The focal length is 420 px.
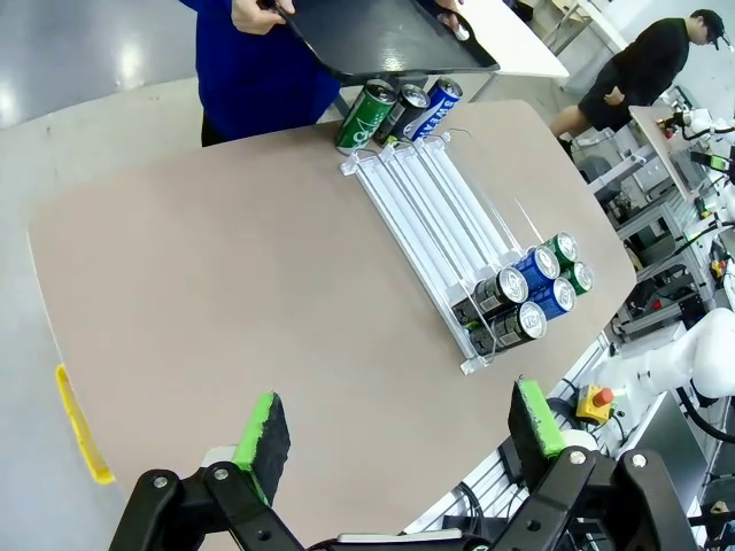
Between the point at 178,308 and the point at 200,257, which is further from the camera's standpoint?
the point at 200,257

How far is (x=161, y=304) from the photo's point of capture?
1.500 ft

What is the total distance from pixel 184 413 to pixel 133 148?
142.1 cm

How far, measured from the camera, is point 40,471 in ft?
2.894

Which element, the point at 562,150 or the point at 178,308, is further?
the point at 562,150

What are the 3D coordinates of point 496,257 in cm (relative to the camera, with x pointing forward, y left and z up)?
(72.0, -23.2, 4.2)

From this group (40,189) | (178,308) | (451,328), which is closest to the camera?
(178,308)

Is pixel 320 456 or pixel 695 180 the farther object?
pixel 695 180

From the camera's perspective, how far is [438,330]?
614 millimetres

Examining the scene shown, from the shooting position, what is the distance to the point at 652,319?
82.17 inches

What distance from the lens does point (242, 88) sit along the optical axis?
663 millimetres

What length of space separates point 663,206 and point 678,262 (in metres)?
0.320

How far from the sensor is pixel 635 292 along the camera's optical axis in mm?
2263

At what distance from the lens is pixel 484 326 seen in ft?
1.913

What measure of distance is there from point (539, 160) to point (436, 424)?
2.330 ft

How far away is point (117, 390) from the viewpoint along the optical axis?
1.309 ft

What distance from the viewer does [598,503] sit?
86 mm

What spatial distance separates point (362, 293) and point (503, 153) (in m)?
0.526

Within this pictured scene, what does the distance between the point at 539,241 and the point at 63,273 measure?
0.830 meters

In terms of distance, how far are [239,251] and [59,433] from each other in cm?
101.9

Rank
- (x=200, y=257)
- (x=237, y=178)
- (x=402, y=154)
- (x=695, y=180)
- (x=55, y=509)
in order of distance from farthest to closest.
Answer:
1. (x=695, y=180)
2. (x=55, y=509)
3. (x=402, y=154)
4. (x=237, y=178)
5. (x=200, y=257)

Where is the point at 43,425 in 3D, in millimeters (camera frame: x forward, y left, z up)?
(940, 994, -443)

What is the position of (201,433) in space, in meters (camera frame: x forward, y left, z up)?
(0.424, 0.187, -0.173)
